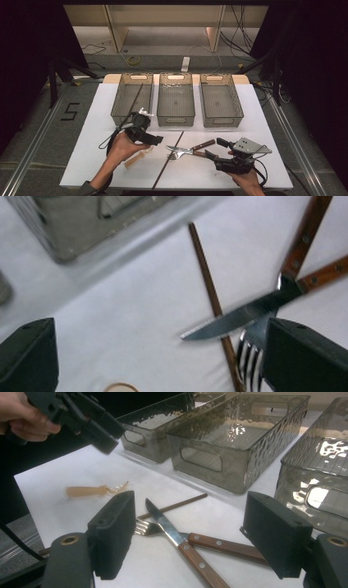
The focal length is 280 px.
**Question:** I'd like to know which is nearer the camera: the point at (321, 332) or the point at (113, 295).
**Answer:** The point at (113, 295).

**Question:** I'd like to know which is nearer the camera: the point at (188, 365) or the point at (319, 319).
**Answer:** The point at (188, 365).

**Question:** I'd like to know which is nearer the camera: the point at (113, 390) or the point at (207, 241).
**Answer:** The point at (113, 390).

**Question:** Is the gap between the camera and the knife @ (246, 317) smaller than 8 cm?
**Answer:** No.

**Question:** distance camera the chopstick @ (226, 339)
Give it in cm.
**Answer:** About 20.6 cm.

